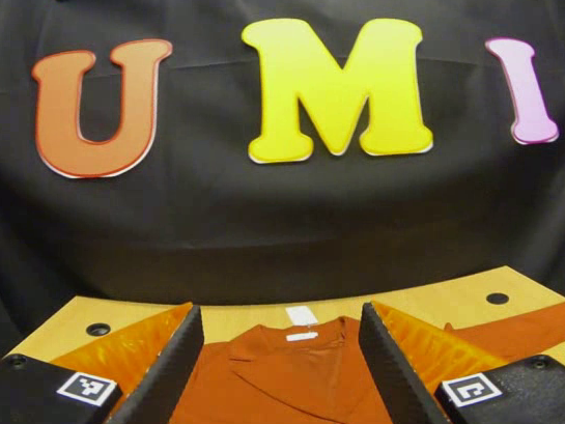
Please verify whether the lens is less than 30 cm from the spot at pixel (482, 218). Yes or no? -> No
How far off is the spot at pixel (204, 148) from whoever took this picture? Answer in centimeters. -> It's roughly 56.2 cm from the lens.
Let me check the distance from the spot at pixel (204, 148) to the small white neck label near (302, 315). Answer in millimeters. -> About 403 mm.
